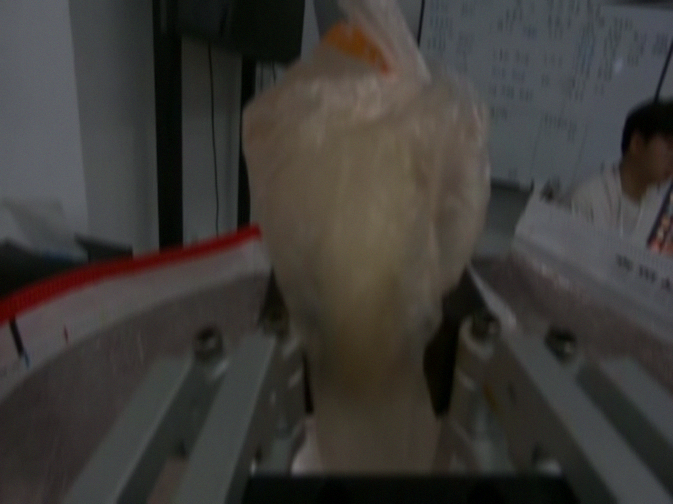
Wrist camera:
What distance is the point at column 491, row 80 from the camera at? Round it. 8 ft
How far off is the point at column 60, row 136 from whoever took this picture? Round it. 2 ft
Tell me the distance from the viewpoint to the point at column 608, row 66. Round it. 7 ft
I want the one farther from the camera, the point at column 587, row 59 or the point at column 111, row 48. the point at column 587, row 59
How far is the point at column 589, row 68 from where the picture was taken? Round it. 8 ft
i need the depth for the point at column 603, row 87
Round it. 8 ft
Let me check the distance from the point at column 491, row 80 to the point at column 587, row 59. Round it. 2 ft
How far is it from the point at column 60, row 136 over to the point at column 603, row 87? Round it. 10 ft
